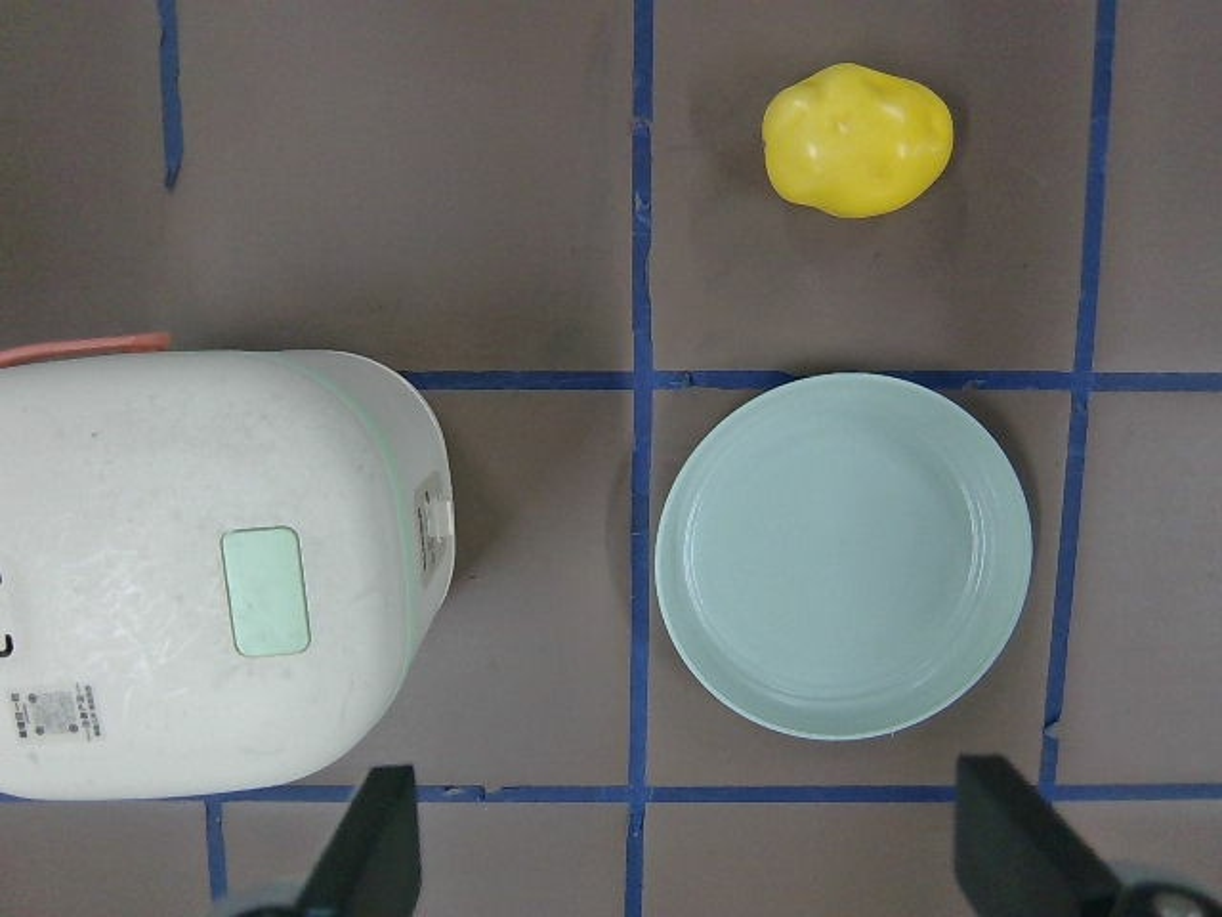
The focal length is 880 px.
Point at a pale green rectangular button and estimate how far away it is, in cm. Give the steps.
Location: (264, 577)
Endpoints: (258, 529), (274, 654)
Size in the image = sqrt((274 - 258)^2 + (654 - 529)^2) = 126 px
Physical size ≈ 4.5 cm
Depth = focal length * physical size / size in the image = 880 * 4.5 / 126 = 31.4 cm
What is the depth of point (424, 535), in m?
0.376
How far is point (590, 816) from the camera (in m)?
0.520
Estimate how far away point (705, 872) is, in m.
0.525
